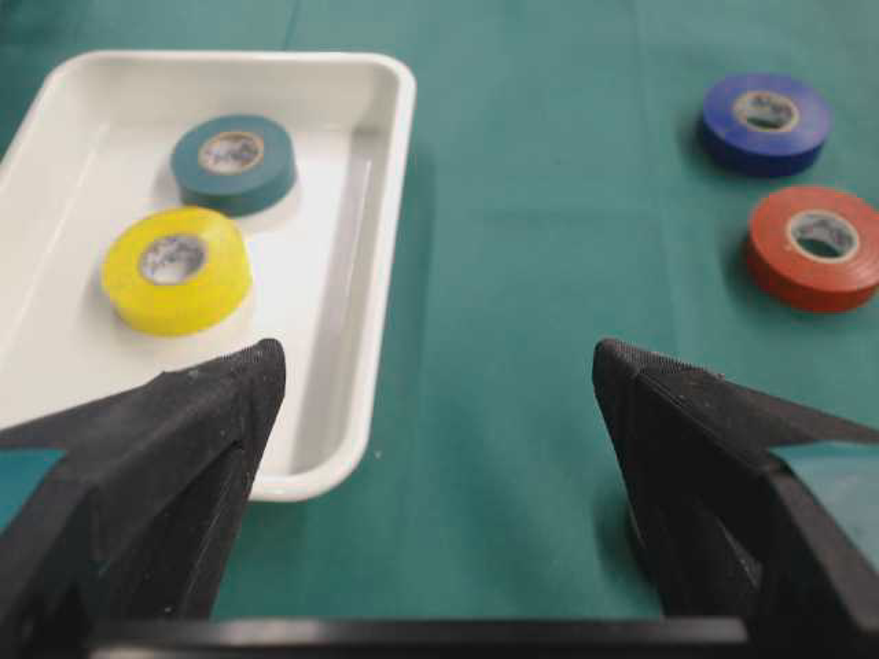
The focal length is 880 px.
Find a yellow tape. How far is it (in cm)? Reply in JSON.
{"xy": [175, 273], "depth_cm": 46.7}
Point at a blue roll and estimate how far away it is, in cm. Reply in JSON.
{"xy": [764, 126], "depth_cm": 52.7}
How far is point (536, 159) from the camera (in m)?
0.534
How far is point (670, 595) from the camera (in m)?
0.130
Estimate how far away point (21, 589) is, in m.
0.087
